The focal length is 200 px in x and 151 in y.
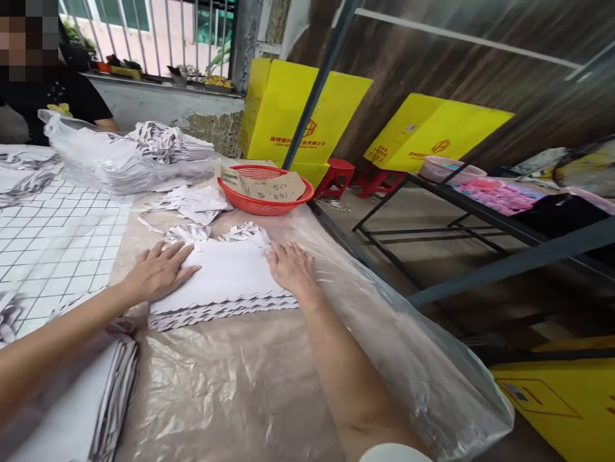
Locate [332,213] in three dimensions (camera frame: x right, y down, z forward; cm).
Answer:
(22.4, -23.9, 219.7)

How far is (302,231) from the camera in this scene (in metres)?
0.624

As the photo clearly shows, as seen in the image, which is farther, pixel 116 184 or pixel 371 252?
pixel 371 252

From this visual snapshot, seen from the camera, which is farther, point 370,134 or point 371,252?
point 370,134

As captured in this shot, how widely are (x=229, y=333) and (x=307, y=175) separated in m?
1.719

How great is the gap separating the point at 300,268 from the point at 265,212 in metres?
0.317

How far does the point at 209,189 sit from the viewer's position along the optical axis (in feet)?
2.099

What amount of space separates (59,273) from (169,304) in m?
0.269

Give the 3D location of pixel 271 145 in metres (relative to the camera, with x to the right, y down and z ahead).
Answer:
(-0.250, -0.780, 1.401)

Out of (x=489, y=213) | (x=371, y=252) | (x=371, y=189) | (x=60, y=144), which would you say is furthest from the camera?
(x=371, y=189)

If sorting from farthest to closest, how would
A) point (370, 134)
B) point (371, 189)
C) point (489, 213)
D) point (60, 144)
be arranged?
point (371, 189) → point (370, 134) → point (489, 213) → point (60, 144)

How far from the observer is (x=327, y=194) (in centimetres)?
228.1

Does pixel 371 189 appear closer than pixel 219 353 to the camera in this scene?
No

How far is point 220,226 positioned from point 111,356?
40.5cm

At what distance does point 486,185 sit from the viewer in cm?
147.5

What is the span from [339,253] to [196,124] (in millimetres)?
1783

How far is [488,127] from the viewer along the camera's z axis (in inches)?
80.41

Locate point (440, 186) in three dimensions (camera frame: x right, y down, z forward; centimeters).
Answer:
(71.7, -33.9, 145.2)

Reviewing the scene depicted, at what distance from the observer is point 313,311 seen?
34.2 centimetres

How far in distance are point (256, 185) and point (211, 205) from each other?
0.672 ft

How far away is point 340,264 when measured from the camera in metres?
0.564

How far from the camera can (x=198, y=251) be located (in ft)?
1.131

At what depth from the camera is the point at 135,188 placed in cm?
51.8
